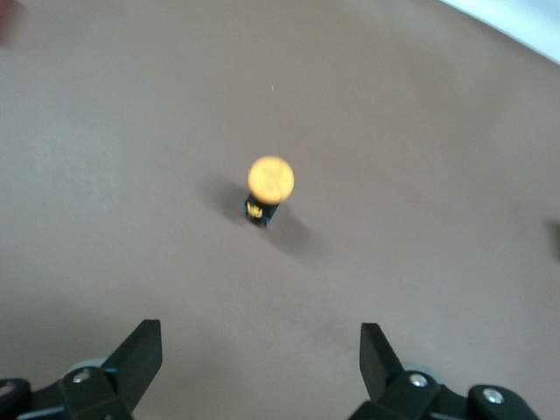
Next: the spot at pixel <67, 37> or the spot at pixel <242, 289>, which is closer to the camera? the spot at pixel <242, 289>
Next: the spot at pixel <206, 183> or the spot at pixel <508, 125>, which is closer to the camera? the spot at pixel <206, 183>
Roughly how far is the spot at pixel <67, 37> from the spot at pixel <242, 289> in the actual scene? 34.5 centimeters
The spot at pixel <409, 224> — depth? 36.5 centimeters
What's the depth of the spot at pixel <434, 159> in this frame? 39.6 centimeters
How far apart are the spot at pixel <206, 183> and the spot at pixel <409, 224> in real space, point to point? 22.0 centimeters
